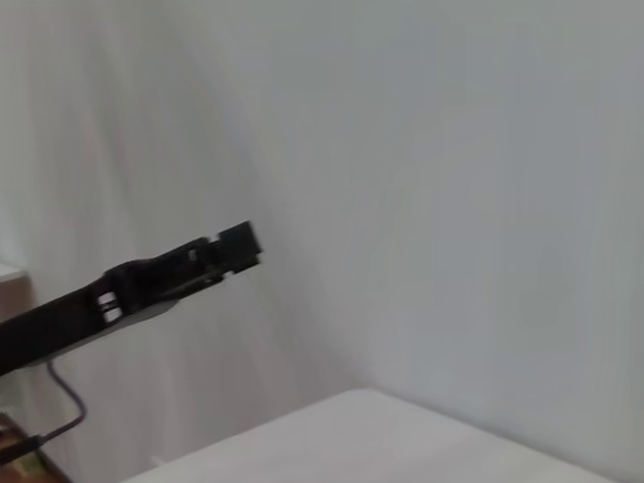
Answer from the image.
the depth at the white wall at 502,173? (in mm) Digits only.
611
What is the depth value of the point at 618,139? (in mm) Digits only.
526
Find how much deeper the point at 99,432 is than the point at 397,186 in this image. (in mm) Digits only.
849
